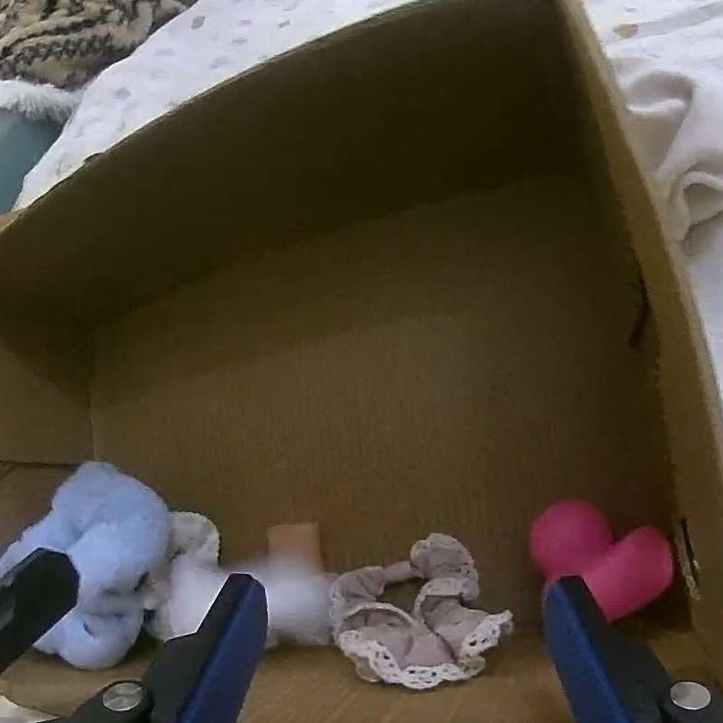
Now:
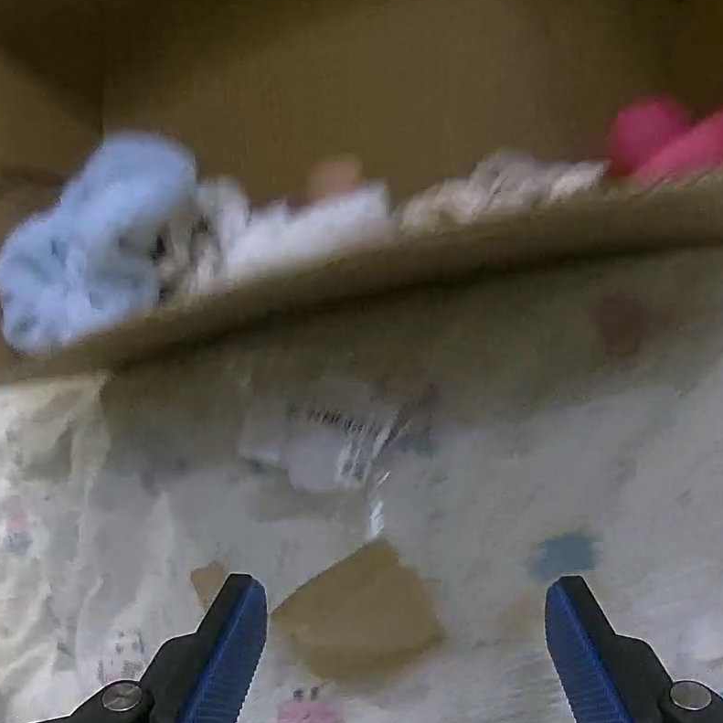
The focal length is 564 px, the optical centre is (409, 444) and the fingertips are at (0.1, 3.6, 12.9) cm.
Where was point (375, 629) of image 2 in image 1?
out of view
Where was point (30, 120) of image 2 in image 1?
[22, 401]
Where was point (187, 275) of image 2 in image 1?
[165, 605]
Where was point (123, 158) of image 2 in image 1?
[104, 496]
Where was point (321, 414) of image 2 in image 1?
out of view
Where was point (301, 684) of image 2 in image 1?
out of view
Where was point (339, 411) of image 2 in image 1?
out of view
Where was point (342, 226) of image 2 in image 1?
[292, 617]
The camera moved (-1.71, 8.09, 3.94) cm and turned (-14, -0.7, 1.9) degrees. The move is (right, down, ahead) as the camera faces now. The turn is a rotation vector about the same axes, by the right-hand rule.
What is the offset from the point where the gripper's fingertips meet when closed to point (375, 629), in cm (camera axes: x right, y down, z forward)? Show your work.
In image 1: out of view, so can't triangulate
Estimated depth: about 15.0 cm
Right of the camera: about -0.9 cm
Down from the camera: about 5.1 cm
From the fingertips = (right, down, depth) - fingertips = (-0.9, 5.1, 15.0) - (0.1, 3.6, 12.9) = (-1.0, 1.5, 2.1) cm
Between the fingers? no
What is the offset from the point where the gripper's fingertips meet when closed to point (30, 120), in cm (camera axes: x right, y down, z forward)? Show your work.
In image 1: (22, 401)
Lens distortion: too large to triangulate
Estimated depth: about 18.7 cm
Right of the camera: about -17.8 cm
Down from the camera: about -15.3 cm
From the fingertips = (right, down, depth) - fingertips = (-17.8, -15.3, 18.7) - (0.1, 3.6, 12.9) = (-17.9, -18.9, 5.8) cm
Between the fingers? no
